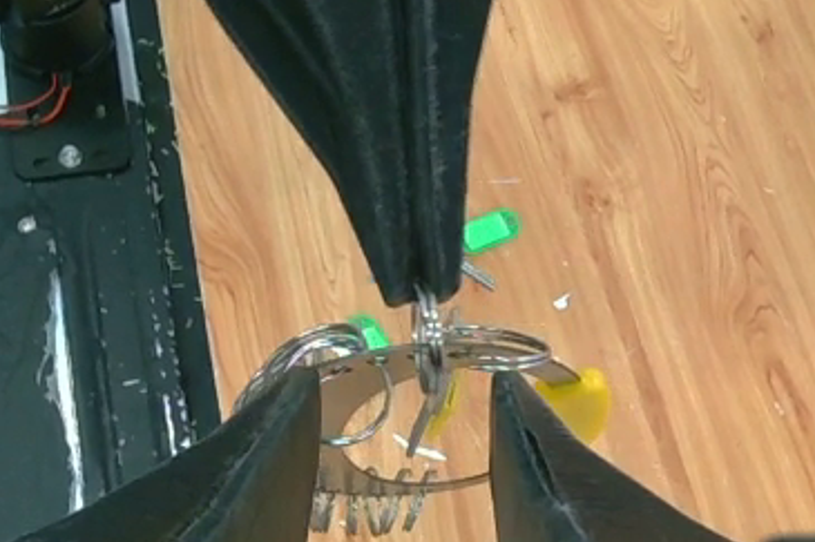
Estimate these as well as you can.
**To keep a napkin apart from the yellow tag seen at (583, 400), which side of the photo, right or left, should it be placed on?**
left

**Flicking between left and right images of a stereo camera here, which would appear to jump more: the green key seen at (494, 228) or the yellow tag seen at (583, 400)?**
the yellow tag

